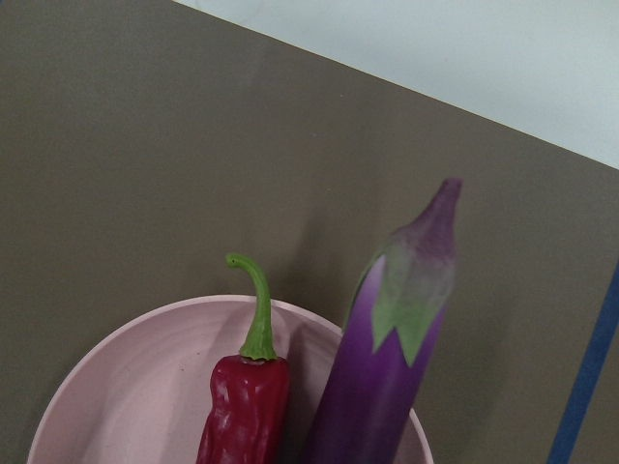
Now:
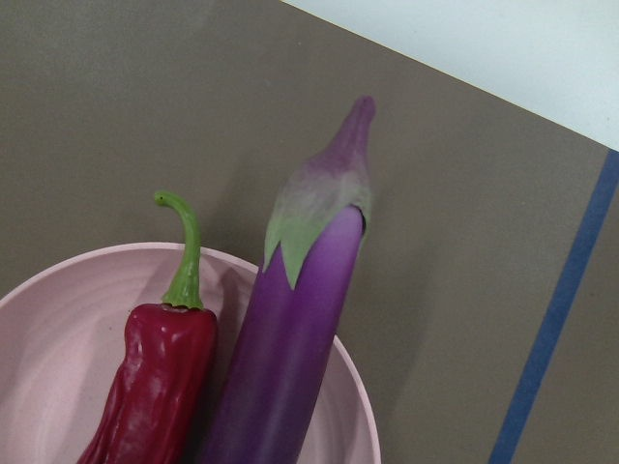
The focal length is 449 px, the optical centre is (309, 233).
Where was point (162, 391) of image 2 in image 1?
[250, 438]
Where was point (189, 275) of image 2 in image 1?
[263, 329]
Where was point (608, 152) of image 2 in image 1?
out of view
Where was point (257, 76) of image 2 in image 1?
[307, 128]
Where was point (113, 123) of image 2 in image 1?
[175, 180]
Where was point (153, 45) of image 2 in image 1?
[207, 104]
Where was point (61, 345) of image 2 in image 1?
[143, 391]
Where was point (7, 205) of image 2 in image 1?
[83, 262]
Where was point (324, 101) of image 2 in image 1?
[371, 149]
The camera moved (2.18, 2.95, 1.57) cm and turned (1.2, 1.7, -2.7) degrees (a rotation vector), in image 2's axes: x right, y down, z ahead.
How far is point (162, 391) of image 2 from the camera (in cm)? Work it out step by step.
Same point in image 1: (250, 438)
Lens distortion: small
With the camera's turn undone = (250, 438) rotated by (-1.2, -1.7, 2.7) degrees = (226, 447)
Disparity in x = 226 − 162 = 64 px
Pixels from centre = 226 − 309 = -83 px
Depth = (focal length × move right − pixels from centre × move ahead) / disparity = (449 × 2.18 − (-83) × 1.57) / 64 = (978.82 − (-130.31)) / 64 = 1109.13 / 64 = 17.3 cm
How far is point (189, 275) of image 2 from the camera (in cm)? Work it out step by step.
Same point in image 1: (263, 329)
Lens distortion: small
With the camera's turn undone = (263, 329) rotated by (-1.2, -1.7, 2.7) degrees = (245, 337)
Disparity in y = 337 − 275 = 62 px
Pixels from centre = 337 − 233 = 104 px
Depth = (focal length × move down − pixels from centre × move ahead) / disparity = (449 × 2.95 − 104 × 1.57) / 62 = (1324.55 − 163.28) / 62 = 1161.27 / 62 = 18.7 cm
